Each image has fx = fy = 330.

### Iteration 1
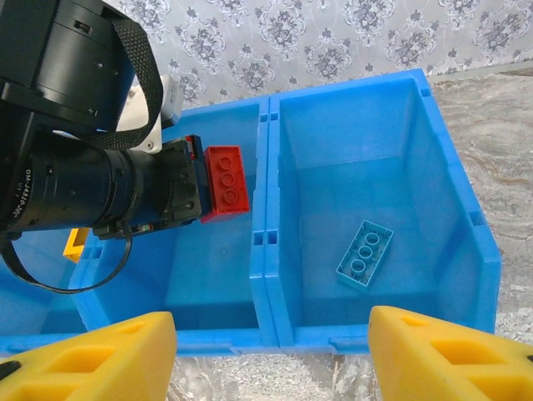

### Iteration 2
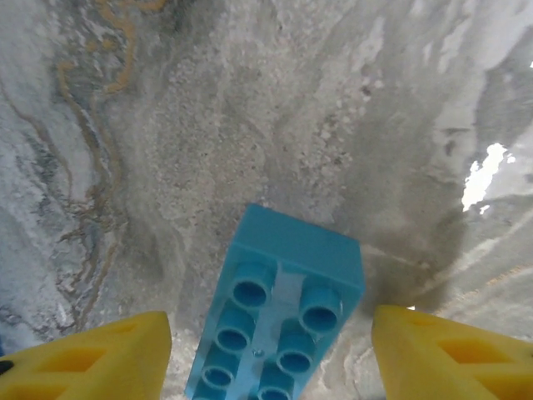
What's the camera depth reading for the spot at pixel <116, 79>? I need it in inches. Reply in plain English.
From the lens, the spot at pixel <116, 79> is about 3 inches away.
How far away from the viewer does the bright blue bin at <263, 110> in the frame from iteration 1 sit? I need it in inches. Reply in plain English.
The depth at the bright blue bin at <263, 110> in the frame from iteration 1 is 13 inches.
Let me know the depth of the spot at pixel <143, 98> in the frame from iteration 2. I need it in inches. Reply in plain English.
Along the camera's viewing axis, the spot at pixel <143, 98> in the frame from iteration 2 is 3 inches out.
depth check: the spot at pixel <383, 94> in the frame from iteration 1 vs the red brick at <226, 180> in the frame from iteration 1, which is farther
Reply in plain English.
Comparing how far the spot at pixel <383, 94> in the frame from iteration 1 and the red brick at <226, 180> in the frame from iteration 1 are from the camera, the farther is the spot at pixel <383, 94> in the frame from iteration 1.
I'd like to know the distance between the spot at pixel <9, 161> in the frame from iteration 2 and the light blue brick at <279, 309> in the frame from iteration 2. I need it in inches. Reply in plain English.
Going straight from the spot at pixel <9, 161> in the frame from iteration 2 to the light blue brick at <279, 309> in the frame from iteration 2 covers 4 inches.
